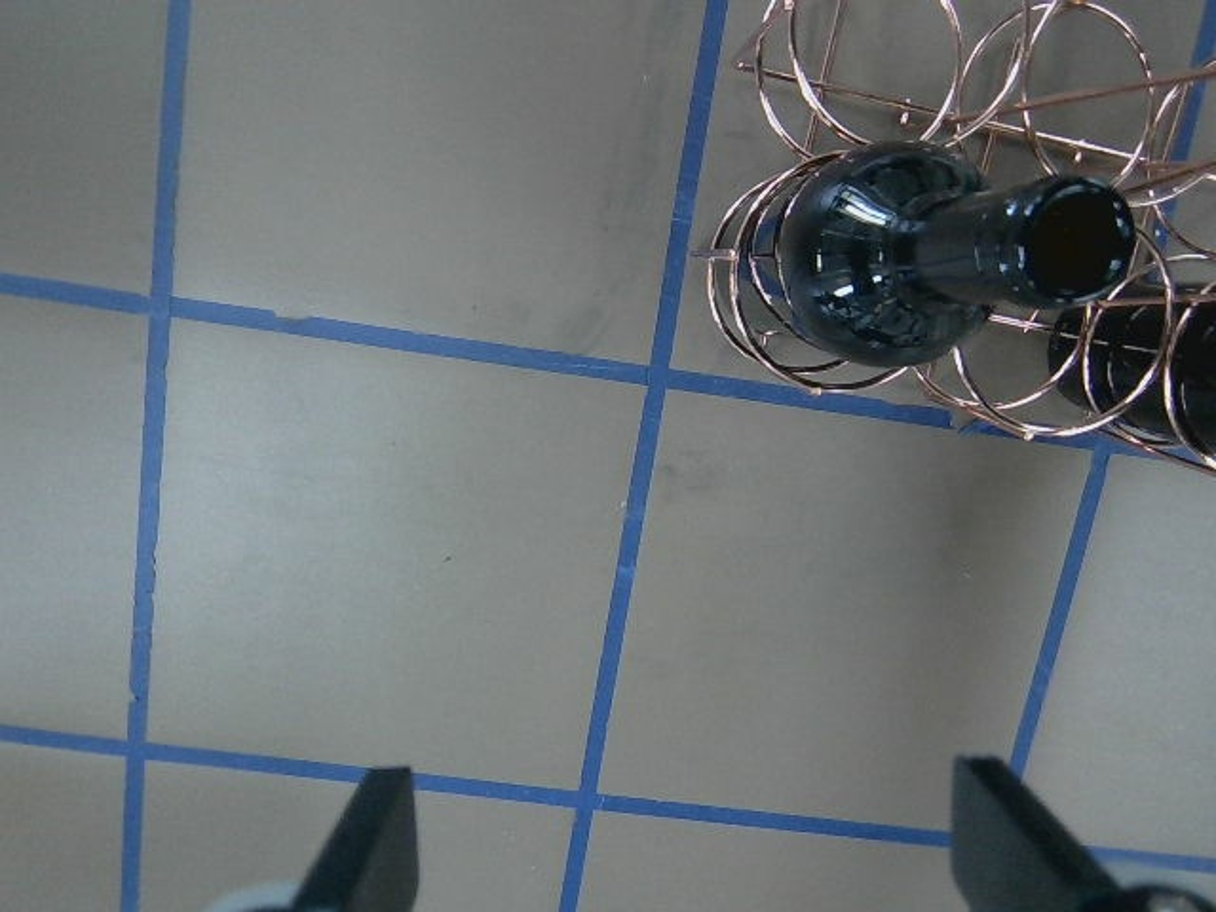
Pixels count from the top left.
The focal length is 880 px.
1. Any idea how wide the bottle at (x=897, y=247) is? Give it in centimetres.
5.8
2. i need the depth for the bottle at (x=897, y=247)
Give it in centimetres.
25.8
